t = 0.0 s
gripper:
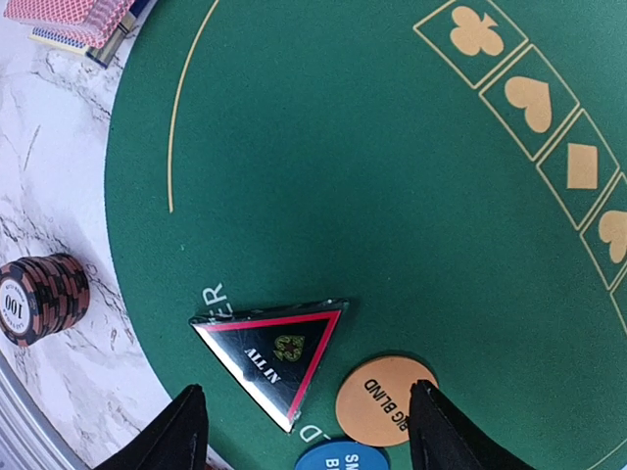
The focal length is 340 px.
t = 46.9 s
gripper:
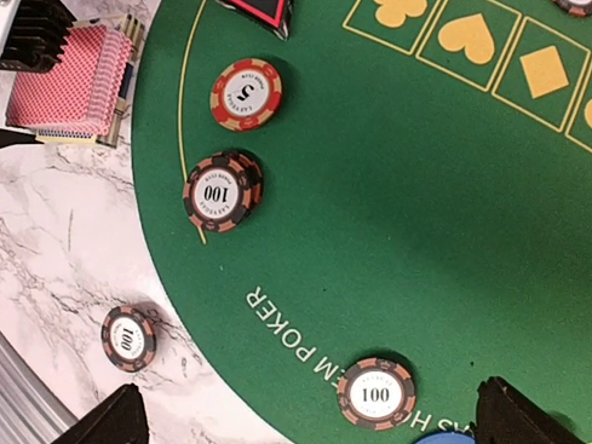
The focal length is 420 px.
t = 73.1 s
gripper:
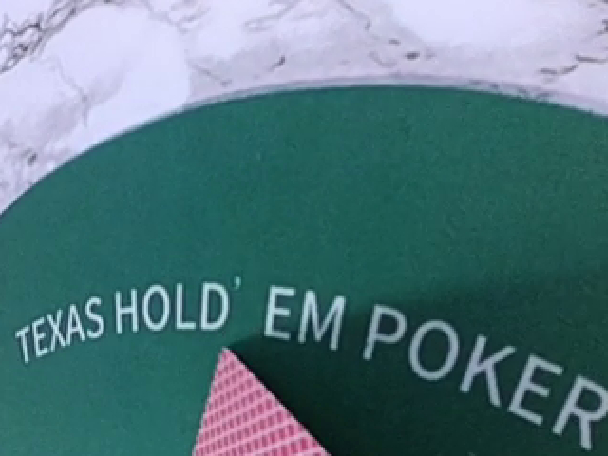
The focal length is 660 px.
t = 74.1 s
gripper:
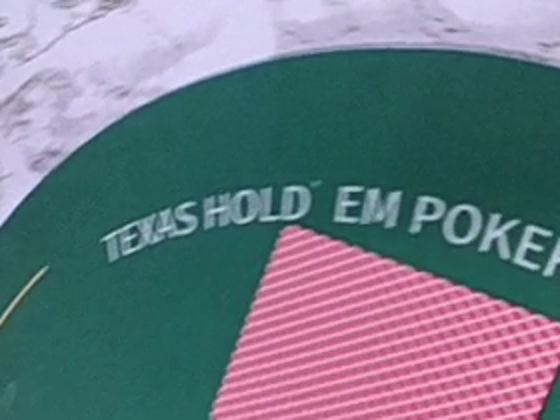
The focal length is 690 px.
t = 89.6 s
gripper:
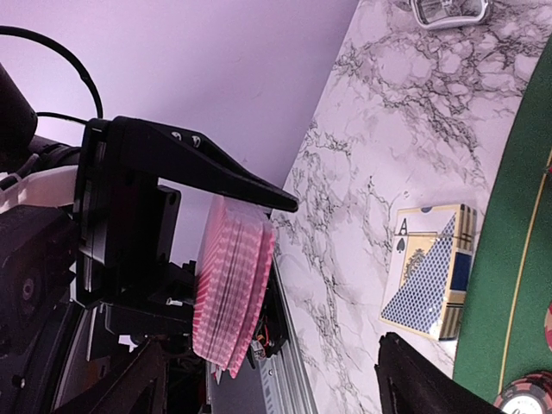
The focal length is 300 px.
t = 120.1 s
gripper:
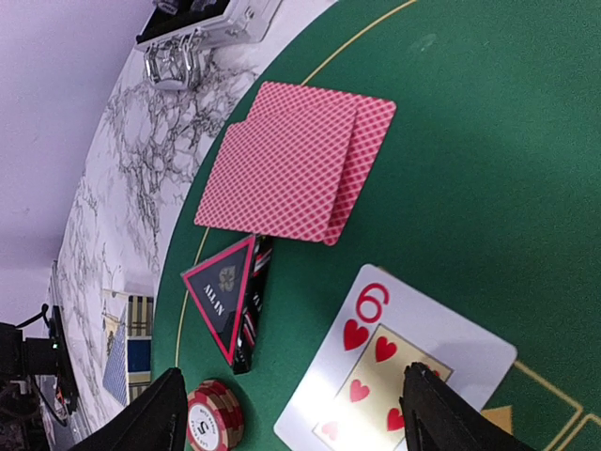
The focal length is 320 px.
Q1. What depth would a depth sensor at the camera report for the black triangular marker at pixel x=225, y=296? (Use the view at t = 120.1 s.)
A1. 14.7cm

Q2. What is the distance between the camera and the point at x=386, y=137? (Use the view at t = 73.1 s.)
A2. 12.7cm

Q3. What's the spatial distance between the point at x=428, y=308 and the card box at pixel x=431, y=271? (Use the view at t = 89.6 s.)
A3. 2.5cm

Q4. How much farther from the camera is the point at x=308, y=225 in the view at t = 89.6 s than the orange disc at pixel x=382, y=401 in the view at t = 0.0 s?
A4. 29.0cm

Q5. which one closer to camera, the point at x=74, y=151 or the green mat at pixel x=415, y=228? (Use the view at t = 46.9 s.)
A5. the green mat at pixel x=415, y=228

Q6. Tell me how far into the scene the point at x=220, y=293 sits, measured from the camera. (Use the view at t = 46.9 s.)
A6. 22.7cm

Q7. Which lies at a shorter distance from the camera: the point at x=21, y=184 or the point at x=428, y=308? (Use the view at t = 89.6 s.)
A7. the point at x=21, y=184

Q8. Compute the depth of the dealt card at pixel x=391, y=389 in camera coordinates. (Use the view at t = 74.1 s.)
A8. 17.5cm

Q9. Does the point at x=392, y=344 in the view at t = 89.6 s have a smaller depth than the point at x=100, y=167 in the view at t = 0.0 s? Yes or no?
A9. yes

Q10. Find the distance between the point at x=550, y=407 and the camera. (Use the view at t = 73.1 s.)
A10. 10.1cm

